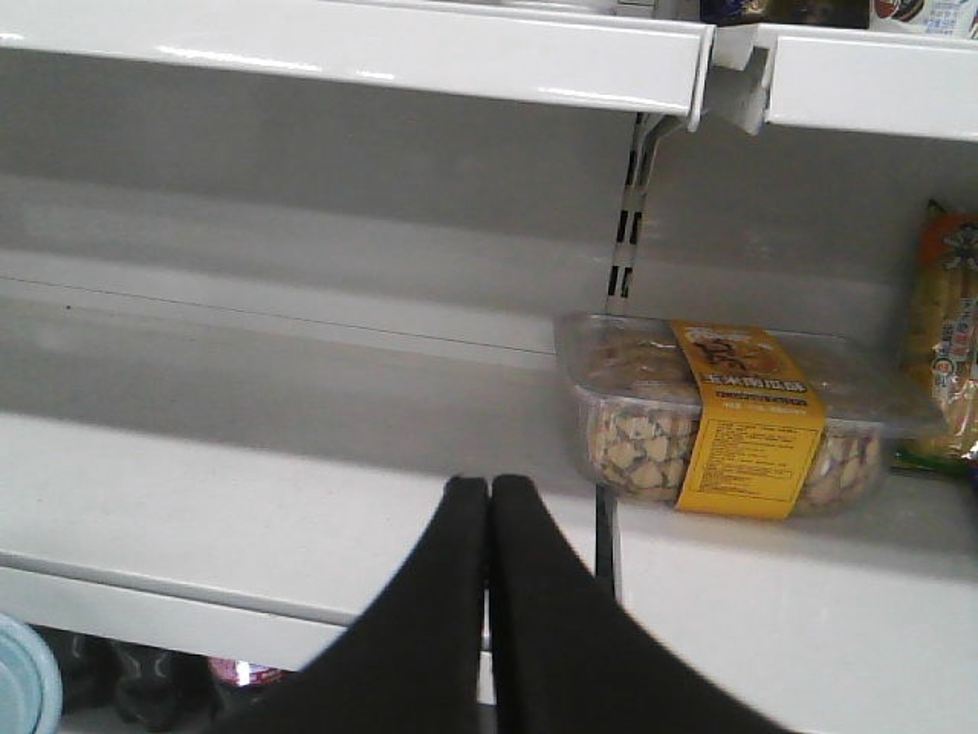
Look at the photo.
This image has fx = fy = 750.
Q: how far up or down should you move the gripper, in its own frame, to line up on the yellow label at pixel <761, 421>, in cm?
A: Move 13.8 centimeters down.
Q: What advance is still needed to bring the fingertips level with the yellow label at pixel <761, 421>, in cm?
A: 30.4 centimeters more.
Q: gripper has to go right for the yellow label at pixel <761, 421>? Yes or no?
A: yes
